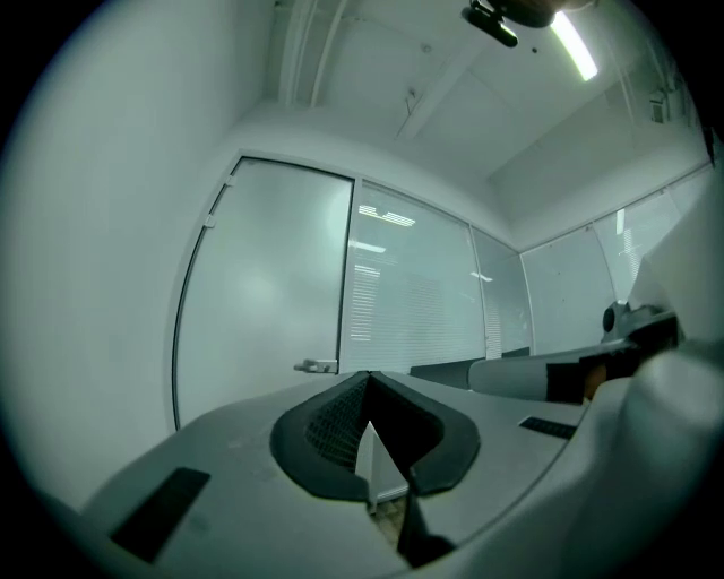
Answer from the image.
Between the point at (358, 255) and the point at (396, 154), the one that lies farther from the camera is the point at (396, 154).
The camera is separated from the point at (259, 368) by 0.76 m.
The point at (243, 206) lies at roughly 0.90 m from the camera.
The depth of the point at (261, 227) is 0.92 m.
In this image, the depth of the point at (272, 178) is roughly 1.01 m.
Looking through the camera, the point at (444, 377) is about 1.09 m away.
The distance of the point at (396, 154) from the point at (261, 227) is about 1.56 m.
